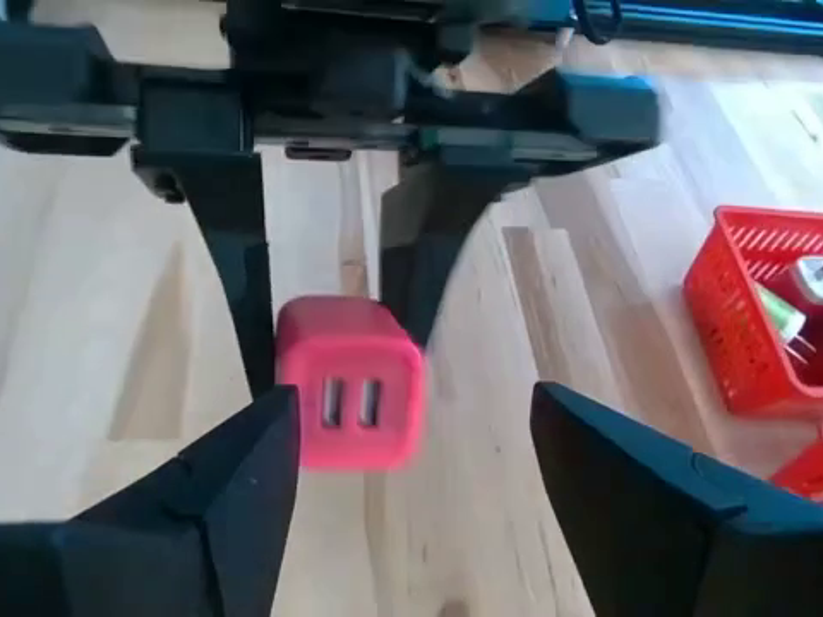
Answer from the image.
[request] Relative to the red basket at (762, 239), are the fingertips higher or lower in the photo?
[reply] lower
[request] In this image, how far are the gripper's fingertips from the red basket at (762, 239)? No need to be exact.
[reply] around 12 inches
